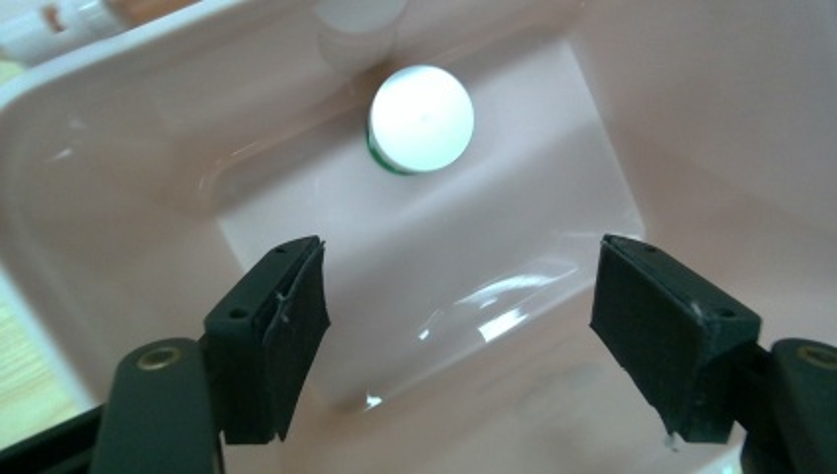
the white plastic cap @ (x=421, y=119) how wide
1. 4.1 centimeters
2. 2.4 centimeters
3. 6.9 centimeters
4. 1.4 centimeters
1
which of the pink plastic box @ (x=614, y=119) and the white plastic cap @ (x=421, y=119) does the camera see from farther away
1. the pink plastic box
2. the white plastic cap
1
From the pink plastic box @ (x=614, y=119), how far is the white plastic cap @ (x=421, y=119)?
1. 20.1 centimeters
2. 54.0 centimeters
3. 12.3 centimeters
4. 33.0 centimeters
3
